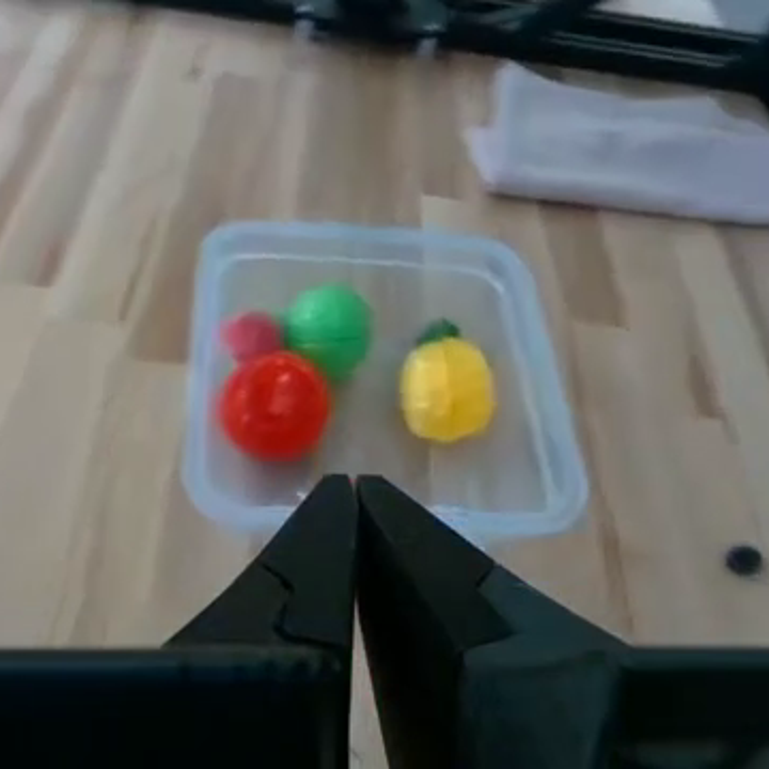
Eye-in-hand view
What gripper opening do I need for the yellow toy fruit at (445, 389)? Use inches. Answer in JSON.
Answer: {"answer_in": 1.9}
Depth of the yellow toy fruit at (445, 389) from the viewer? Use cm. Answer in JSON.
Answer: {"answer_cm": 35.4}
